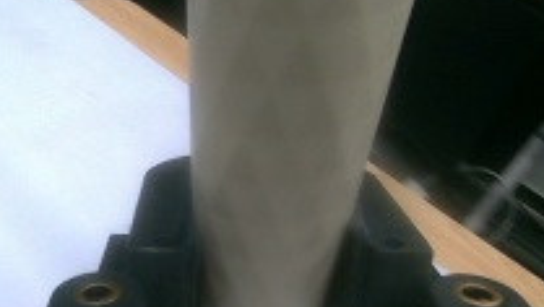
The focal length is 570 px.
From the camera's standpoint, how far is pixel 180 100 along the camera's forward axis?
423 mm

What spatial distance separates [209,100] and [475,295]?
0.042 m

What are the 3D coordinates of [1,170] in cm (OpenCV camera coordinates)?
(-14.8, 0.9, 29.4)

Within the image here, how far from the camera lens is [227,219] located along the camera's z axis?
7.8 centimetres

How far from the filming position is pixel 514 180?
1517 mm

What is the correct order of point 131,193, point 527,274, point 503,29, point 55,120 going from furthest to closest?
point 503,29 > point 527,274 > point 55,120 > point 131,193

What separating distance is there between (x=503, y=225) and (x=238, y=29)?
1627 mm

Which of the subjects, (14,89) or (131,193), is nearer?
(131,193)

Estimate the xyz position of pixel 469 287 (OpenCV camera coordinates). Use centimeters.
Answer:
(2.5, 1.7, 7.5)

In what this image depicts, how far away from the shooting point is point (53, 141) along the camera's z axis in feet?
1.087

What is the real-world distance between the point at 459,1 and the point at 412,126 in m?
0.383

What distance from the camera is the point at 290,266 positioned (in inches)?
3.24

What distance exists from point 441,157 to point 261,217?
5.701 feet

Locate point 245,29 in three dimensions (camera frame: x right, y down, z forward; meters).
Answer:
(-0.003, -0.013, 0.062)

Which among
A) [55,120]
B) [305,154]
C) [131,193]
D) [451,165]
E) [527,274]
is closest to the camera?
[305,154]

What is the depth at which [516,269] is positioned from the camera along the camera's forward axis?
44.0cm

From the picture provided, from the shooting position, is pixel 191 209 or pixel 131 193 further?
pixel 131 193

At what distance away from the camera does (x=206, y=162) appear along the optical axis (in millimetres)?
76

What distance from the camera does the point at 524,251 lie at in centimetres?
169.0

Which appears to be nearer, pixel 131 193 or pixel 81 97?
pixel 131 193

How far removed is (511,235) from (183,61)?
4.444 ft

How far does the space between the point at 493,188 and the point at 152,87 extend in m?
1.331

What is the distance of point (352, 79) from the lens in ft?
0.217
